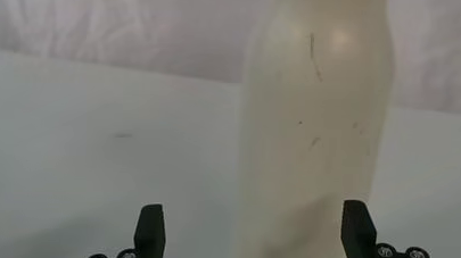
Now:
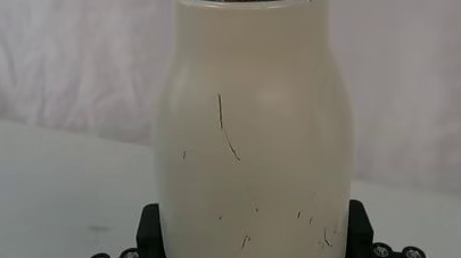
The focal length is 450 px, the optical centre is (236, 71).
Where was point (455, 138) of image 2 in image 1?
[440, 61]
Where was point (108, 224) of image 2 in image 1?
[134, 134]
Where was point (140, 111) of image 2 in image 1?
[149, 44]
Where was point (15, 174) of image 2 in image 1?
[41, 97]
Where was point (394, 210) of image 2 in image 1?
[385, 122]
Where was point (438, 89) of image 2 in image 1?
[426, 16]
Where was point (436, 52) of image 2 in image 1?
out of view
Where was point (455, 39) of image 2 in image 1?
out of view
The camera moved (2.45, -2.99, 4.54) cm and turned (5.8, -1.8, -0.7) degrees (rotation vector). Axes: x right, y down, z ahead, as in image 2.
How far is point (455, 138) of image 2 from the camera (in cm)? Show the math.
Match in image 1: (440, 61)
Lens distortion: small
Without the rotation = (440, 61) rotated by (-5.8, 1.8, 0.7) degrees = (458, 109)
Parallax in y = 109 − 138 = -29 px
Pixels from centre = 109 − 71 = 38 px
Depth = (focal length × move down − pixels from centre × move ahead) / parallax = (450 × (-2.99) − 38 × 4.54) / (-29) = (-1345.5 − 172.52) / (-29) = -1518.02 / (-29) = 52.3 cm
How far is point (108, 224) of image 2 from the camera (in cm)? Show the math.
Match in image 1: (134, 134)
Lens distortion: small
Without the rotation = (134, 134) rotated by (-5.8, 1.8, 0.7) degrees = (146, 179)
Parallax in y = 179 − 224 = -45 px
Pixels from centre = 179 − 71 = 108 px
Depth = (focal length × move down − pixels from centre × move ahead) / parallax = (450 × (-2.99) − 108 × 4.54) / (-45) = (-1345.5 − 490.32) / (-45) = -1835.82 / (-45) = 40.8 cm
